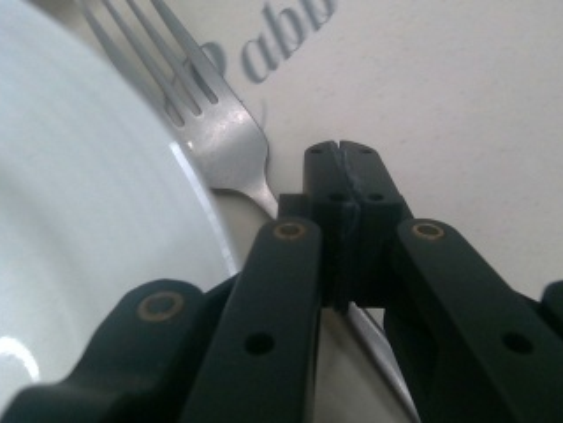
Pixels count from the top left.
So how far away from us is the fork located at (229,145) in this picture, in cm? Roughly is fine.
~11 centimetres.

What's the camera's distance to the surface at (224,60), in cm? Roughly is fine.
~12 centimetres.

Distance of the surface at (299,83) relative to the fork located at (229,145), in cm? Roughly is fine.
~3 centimetres.

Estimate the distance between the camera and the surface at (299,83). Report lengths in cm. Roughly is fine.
~12 centimetres.

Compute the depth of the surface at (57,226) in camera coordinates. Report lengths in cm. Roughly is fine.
~8 centimetres.

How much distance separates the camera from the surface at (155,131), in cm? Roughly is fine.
~8 centimetres.

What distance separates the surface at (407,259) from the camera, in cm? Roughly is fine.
~7 centimetres.

